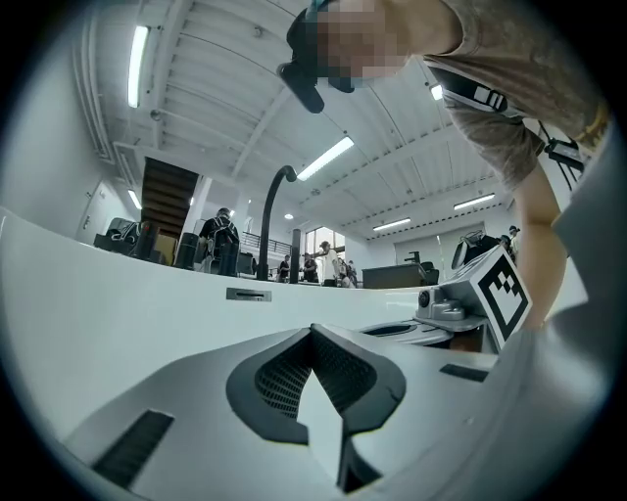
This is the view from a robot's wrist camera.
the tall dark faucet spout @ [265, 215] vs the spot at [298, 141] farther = spot at [298, 141]
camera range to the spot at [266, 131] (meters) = 1.92
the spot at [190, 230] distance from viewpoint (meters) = 2.41
